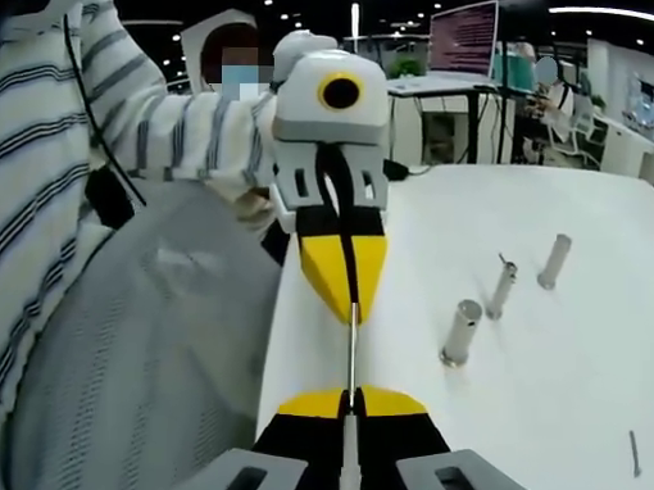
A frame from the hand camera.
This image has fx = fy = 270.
Find the distance between the spot at [405, 66] and the camera. [meters] Answer in JSON.
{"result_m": 2.484}
Find the distance between the spot at [131, 353] and the camera. [meters] Answer in JSON.
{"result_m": 0.166}
Find the distance between the spot at [452, 289] and the camera. [meters] Answer in JSON.
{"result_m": 0.265}
